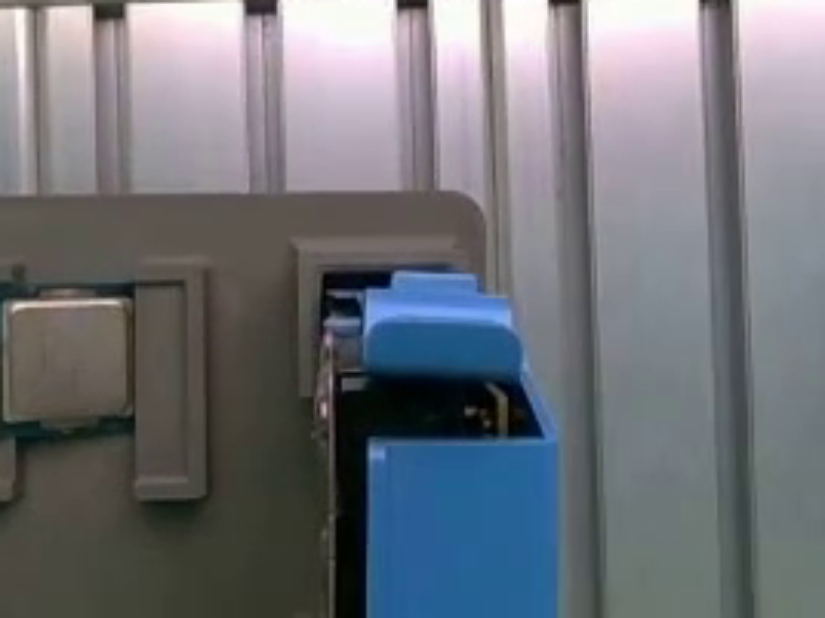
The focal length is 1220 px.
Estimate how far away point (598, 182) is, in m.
0.32
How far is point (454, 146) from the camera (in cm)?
31.6
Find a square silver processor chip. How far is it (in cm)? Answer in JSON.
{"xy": [66, 345], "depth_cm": 29.7}
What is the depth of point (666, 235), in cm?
31.7
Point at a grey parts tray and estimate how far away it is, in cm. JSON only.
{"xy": [44, 613], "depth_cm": 30.6}
